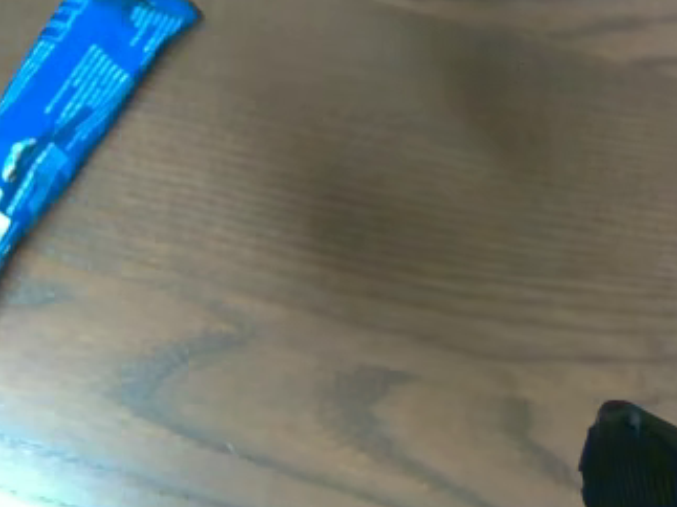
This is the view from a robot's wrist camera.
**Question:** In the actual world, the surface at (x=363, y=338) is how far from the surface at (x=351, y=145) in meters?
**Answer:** 0.092 m

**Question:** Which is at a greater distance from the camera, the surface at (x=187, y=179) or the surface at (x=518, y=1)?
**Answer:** the surface at (x=518, y=1)

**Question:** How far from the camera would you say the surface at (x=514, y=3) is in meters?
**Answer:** 0.364 m

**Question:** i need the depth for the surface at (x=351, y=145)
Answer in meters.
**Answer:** 0.331 m

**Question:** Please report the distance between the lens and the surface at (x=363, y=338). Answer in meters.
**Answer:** 0.318 m

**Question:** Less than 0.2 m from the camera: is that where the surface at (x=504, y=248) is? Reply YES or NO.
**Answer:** NO

